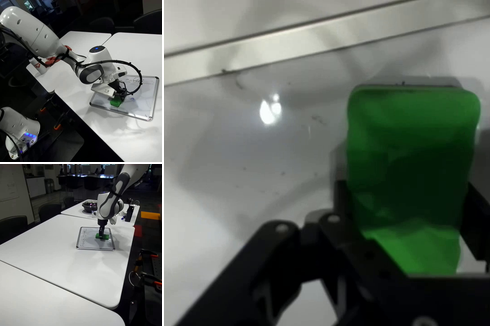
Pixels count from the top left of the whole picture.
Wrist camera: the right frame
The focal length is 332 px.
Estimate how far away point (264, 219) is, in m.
0.182
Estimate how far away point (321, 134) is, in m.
0.165
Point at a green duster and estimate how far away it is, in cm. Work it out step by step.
Position in the image: (410, 126)
Endpoints: (346, 173), (468, 178)
Size in pixels = sqrt((468 - 346)^2 + (178 - 173)^2) = 122 px
Real size ≈ 5.4 cm
Distance from the camera = focal length * real size / size in pixels = 332 * 5.4 / 122 = 14.7 cm
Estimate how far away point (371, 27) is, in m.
0.148
